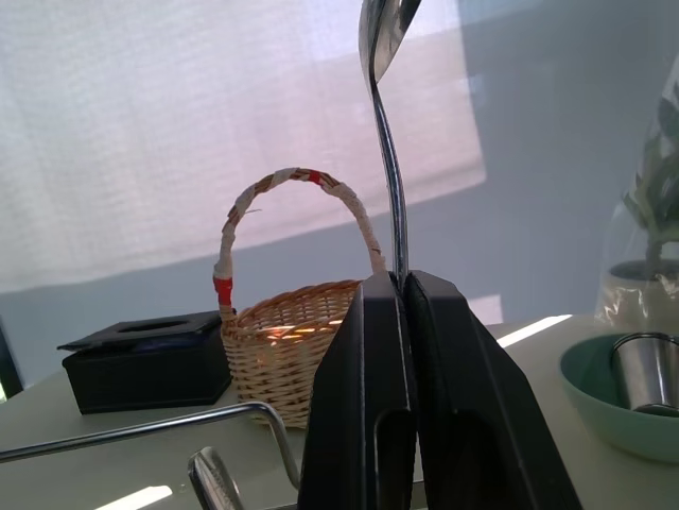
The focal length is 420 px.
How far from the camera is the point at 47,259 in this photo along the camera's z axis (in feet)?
3.000

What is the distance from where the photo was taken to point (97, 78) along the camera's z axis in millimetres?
798

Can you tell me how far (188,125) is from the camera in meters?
0.790

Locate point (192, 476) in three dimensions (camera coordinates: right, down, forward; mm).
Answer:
(-42, 65, 122)

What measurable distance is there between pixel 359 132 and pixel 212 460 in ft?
2.228

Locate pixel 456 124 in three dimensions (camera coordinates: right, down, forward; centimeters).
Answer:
(20.6, -22.1, 71.3)

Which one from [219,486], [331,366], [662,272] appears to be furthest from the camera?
[662,272]

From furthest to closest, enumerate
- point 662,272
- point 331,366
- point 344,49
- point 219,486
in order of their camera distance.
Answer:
point 344,49, point 662,272, point 219,486, point 331,366

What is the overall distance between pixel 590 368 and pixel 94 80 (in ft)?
3.018

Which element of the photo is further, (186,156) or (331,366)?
(186,156)

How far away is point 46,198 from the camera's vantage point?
2.885 feet

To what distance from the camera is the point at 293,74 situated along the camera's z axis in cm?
73.6

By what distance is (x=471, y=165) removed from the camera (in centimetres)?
72.4

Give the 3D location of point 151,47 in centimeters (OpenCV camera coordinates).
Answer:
(-34.0, -38.2, 76.6)

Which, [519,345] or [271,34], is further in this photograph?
[271,34]

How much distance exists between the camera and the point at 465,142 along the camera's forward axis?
0.718m

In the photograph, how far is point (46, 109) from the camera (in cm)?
83.1

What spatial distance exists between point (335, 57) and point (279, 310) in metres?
0.447

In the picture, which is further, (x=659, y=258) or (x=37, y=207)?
(x=37, y=207)

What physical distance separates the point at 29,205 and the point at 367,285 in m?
1.049

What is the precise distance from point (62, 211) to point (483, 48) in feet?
2.882

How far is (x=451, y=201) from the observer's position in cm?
74.2

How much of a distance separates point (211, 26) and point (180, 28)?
5.9 cm
